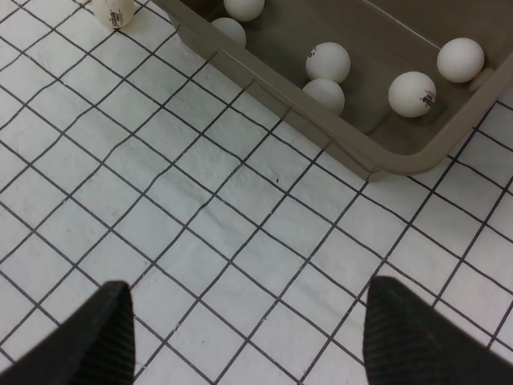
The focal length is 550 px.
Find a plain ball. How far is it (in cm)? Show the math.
Pixel: (460, 56)
Opposite edges: (445, 44), (475, 75)
Apparent size = √((475 - 445)² + (75 - 44)²) = 43 px
Physical size ≈ 4.0 cm
Distance from the camera = focal length · physical size / apparent size = 550 · 4.0 / 43 = 51.2 cm
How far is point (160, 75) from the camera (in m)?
0.520
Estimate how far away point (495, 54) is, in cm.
49.8
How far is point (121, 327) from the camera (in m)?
0.106
